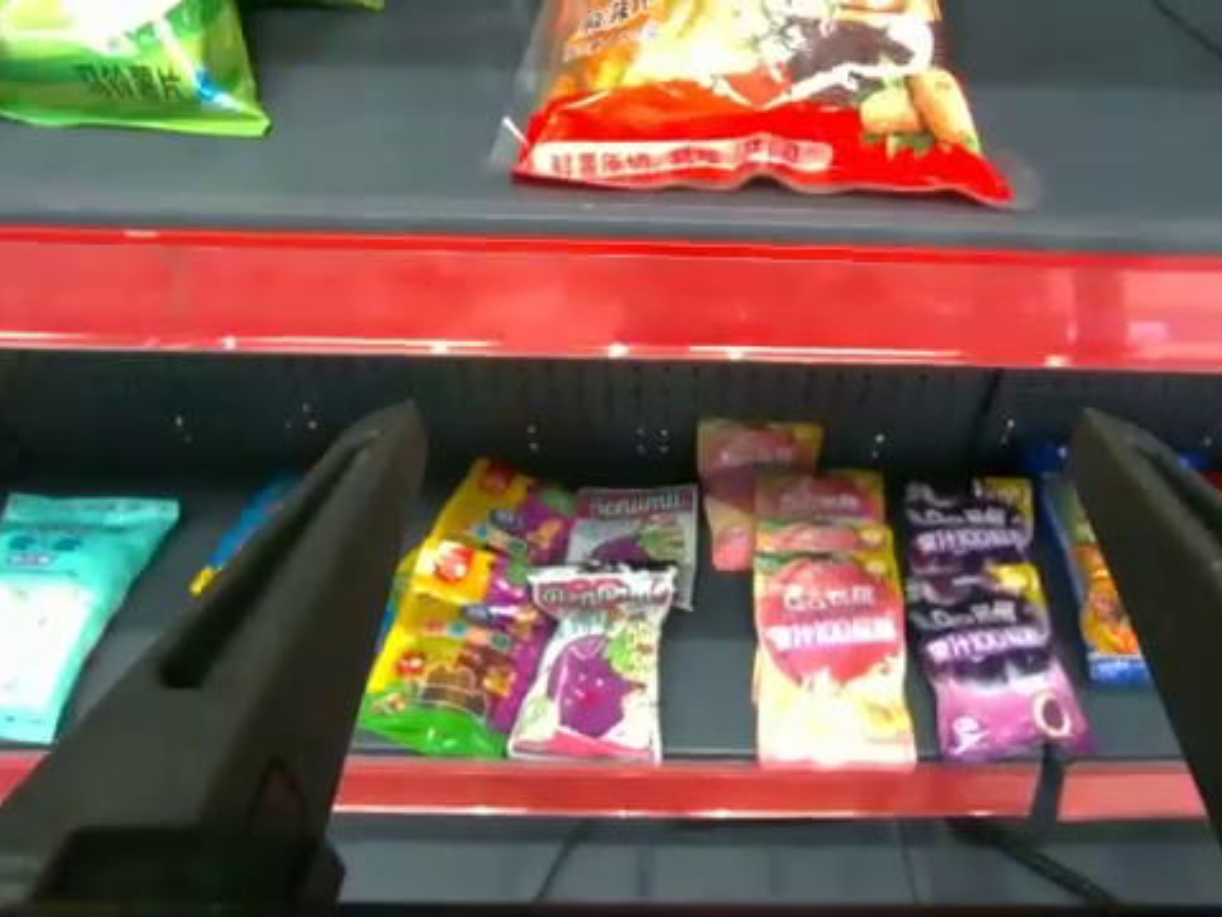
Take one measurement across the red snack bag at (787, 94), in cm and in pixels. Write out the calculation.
Physical size ≈ 15.3 cm
Endpoints: (538, 83), (967, 103)
Size in the image = √((967 - 538)² + (103 - 83)²) = 429 px
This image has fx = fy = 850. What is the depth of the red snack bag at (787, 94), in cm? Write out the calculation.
Distance = focal length · physical size / size in the image = 850 · 15.3 / 429 = 30.3 cm
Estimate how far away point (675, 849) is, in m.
0.900
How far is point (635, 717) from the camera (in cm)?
58.3
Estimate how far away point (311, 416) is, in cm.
71.6
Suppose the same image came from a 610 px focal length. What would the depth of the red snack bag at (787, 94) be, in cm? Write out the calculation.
Distance = focal length · physical size / size in the image = 610 · 15.3 / 429 = 21.8 cm
